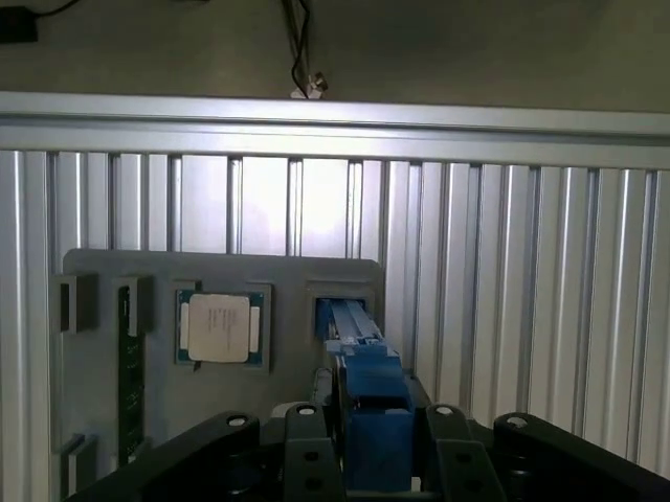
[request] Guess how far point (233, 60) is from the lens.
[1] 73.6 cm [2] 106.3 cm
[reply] 2
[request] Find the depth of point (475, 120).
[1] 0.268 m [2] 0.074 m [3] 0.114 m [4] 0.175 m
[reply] 1
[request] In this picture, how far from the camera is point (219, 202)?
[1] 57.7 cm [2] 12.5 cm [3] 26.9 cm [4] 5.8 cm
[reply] 3
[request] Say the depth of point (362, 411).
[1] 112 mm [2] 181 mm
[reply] 1
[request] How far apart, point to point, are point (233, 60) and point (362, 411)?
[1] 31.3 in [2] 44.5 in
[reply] 2
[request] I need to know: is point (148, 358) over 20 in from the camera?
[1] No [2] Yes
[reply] 1
